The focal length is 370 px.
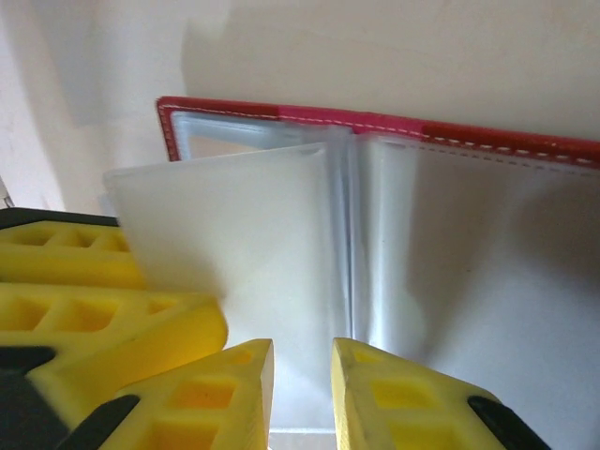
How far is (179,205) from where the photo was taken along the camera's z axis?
8.7cm

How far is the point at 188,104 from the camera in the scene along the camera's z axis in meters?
0.13

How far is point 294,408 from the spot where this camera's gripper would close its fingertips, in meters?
0.03

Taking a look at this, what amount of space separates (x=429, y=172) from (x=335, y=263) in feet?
0.10

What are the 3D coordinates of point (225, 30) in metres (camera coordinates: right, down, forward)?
(-0.021, -0.055, 0.104)

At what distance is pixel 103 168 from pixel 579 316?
230 mm

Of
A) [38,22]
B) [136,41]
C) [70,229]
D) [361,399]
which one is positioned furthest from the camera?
[38,22]

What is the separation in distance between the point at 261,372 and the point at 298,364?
3.5 centimetres

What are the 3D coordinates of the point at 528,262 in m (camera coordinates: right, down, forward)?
(0.045, 0.007, 0.071)

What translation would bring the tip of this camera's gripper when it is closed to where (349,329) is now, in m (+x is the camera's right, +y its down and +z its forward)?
(0.013, -0.005, 0.009)

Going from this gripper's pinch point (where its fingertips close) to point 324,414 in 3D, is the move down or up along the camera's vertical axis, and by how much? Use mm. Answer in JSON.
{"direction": "down", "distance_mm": 26}

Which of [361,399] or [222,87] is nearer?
[361,399]

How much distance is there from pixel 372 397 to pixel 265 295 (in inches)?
1.59

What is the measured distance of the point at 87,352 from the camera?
0.07 m

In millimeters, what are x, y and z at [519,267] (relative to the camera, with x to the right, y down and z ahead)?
(44, 8, 72)

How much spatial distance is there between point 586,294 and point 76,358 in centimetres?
9.3

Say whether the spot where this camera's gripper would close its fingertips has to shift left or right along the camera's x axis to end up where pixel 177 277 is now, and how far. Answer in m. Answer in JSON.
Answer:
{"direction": "left", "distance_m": 0.033}

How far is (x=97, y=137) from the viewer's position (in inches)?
7.99

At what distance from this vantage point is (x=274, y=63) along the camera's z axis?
0.319ft

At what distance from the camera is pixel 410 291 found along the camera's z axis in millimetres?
92

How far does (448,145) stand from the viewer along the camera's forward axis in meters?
0.07

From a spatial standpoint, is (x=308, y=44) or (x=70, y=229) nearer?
(x=308, y=44)

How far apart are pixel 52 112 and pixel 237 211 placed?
0.22m

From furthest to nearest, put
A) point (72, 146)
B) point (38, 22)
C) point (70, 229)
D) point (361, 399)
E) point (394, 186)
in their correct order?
point (72, 146), point (38, 22), point (70, 229), point (394, 186), point (361, 399)

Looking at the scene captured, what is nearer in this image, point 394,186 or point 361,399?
point 361,399

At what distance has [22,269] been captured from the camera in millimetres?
95

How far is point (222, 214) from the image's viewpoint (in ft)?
0.28
